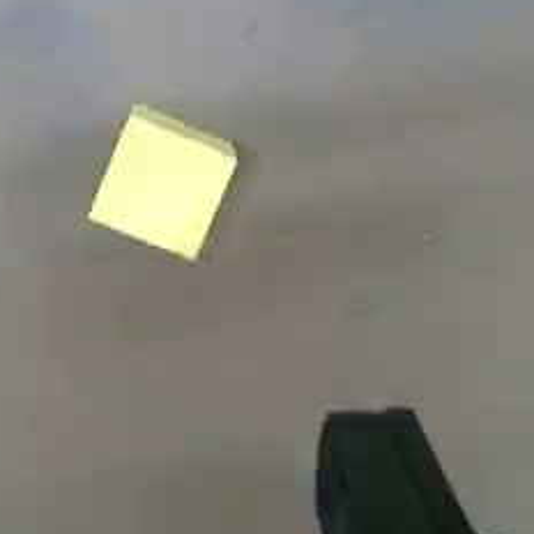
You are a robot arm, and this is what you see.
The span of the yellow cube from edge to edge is 0.061 m.
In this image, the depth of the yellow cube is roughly 0.472 m.
